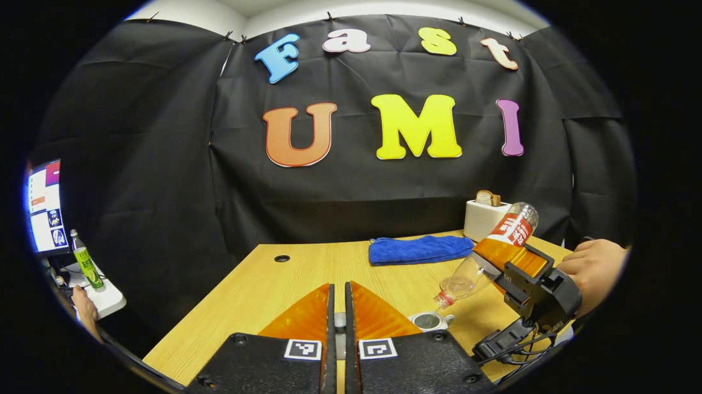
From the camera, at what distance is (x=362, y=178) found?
74.7cm

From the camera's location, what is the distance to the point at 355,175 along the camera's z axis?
29.46 inches

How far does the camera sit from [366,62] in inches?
28.42

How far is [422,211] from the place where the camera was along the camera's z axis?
2.469ft

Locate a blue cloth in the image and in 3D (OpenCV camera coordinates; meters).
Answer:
(421, 249), at (0.220, 0.184, 0.592)

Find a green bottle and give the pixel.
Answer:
(85, 262)

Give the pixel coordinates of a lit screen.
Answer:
(44, 206)

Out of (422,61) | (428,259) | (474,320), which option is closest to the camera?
(474,320)

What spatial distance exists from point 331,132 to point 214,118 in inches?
22.40

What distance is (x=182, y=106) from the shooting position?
0.550m

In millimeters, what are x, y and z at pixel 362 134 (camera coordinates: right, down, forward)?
(47, -272, 747)

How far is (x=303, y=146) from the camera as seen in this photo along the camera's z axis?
757mm

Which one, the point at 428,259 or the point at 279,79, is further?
the point at 279,79

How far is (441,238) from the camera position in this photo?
0.655 meters

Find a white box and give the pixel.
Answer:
(485, 217)

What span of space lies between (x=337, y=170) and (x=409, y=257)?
1.405 ft

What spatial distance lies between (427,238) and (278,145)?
692 mm

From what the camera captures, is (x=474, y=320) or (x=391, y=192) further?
(x=391, y=192)

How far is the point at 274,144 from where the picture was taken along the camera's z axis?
29.82 inches

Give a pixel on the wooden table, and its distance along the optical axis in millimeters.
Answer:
(265, 286), 431 millimeters

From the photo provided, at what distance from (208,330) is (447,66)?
131.5 cm

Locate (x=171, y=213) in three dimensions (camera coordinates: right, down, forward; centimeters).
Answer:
(-65.4, 6.3, 53.0)
